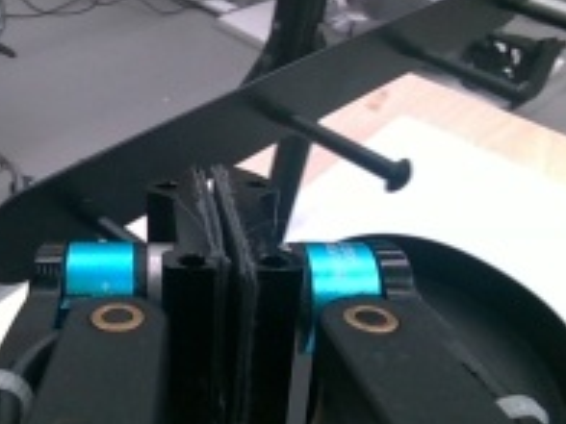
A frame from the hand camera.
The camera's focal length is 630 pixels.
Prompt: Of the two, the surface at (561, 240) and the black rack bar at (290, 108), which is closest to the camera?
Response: It's the black rack bar at (290, 108).

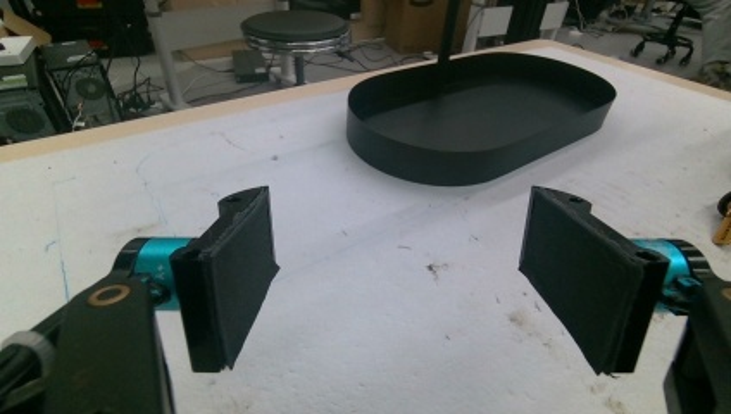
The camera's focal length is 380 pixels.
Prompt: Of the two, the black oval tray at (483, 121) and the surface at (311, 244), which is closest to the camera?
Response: It's the surface at (311, 244).

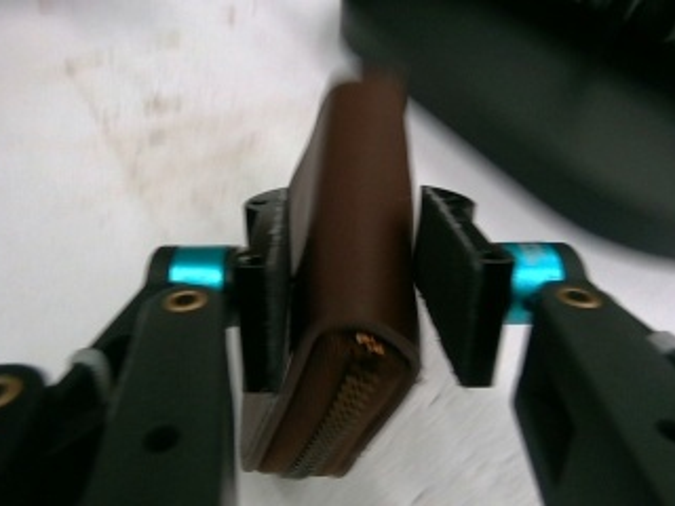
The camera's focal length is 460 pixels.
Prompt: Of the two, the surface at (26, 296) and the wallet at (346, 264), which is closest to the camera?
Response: It's the wallet at (346, 264).

